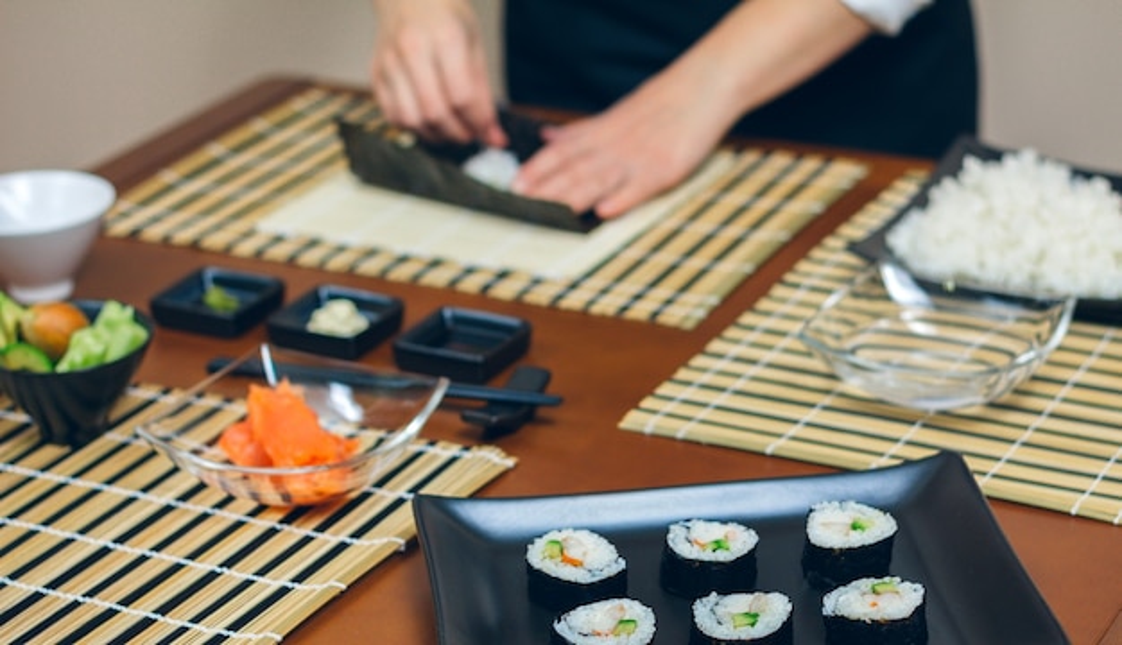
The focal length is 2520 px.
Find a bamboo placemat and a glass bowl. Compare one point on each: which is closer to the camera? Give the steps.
Bamboo placemat: at (612, 287), depth ≈ 160.4 cm
Glass bowl: at (334, 409), depth ≈ 143.7 cm
Comparison: 143.7 < 160.4
Closer to the camera: glass bowl
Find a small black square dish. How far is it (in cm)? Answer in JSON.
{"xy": [336, 343], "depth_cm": 150.0}
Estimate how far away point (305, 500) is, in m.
1.345
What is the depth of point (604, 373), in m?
1.483
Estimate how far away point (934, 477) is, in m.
1.309
